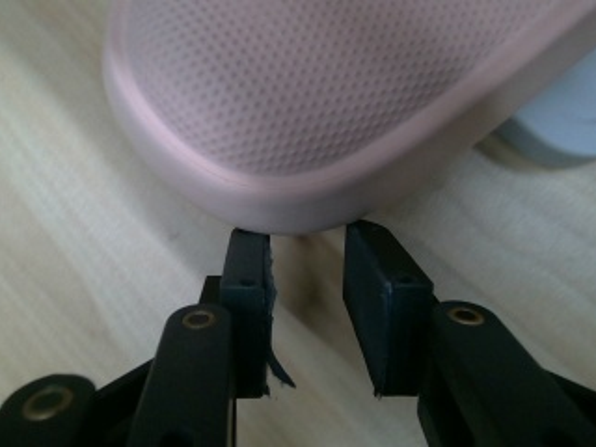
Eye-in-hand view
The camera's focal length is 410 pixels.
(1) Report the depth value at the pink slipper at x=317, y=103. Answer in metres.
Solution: 0.077 metres.
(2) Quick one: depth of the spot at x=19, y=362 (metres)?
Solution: 0.124 metres.
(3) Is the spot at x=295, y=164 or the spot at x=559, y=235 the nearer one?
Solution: The spot at x=295, y=164.
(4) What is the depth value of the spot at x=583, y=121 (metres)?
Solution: 0.113 metres.
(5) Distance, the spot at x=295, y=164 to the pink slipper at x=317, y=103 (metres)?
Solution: 0.012 metres.
